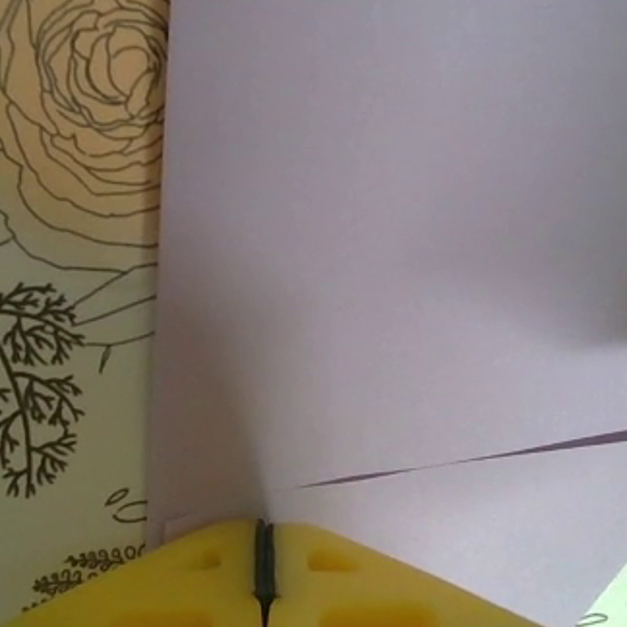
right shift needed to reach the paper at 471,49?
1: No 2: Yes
2
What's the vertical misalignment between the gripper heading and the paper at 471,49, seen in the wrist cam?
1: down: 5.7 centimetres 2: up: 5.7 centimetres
2
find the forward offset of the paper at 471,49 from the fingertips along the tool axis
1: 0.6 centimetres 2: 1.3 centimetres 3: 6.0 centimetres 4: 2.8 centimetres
4
